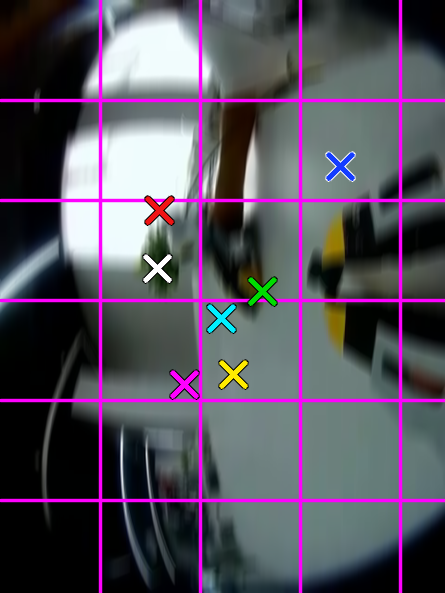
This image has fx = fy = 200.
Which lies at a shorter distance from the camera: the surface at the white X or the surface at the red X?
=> the surface at the white X
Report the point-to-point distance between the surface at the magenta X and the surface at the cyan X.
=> 259.4 cm
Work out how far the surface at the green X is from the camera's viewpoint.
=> 29.7 cm
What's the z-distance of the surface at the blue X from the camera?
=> 13.3 cm
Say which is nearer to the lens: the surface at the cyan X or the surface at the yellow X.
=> the surface at the yellow X
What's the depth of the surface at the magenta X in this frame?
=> 264.9 cm
